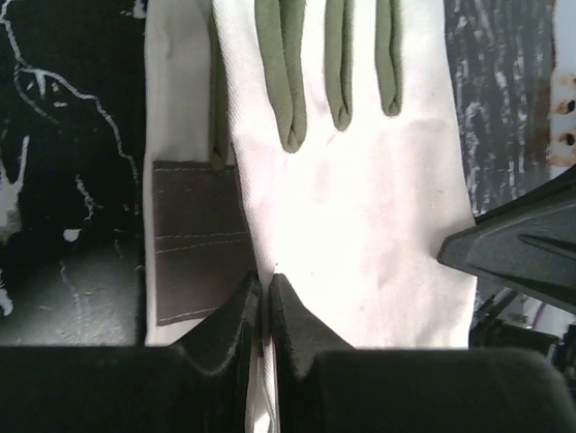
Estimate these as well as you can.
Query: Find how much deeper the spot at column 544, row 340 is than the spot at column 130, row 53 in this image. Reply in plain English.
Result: Approximately 24.6 cm.
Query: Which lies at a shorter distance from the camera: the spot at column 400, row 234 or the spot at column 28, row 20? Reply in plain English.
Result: The spot at column 28, row 20 is nearer the lens.
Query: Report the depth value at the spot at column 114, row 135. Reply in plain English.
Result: The depth is 16.5 cm.
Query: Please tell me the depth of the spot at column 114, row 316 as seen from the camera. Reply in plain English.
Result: The camera is 16.8 cm from the spot at column 114, row 316.
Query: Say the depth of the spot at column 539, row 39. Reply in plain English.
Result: 51.9 cm, roughly.
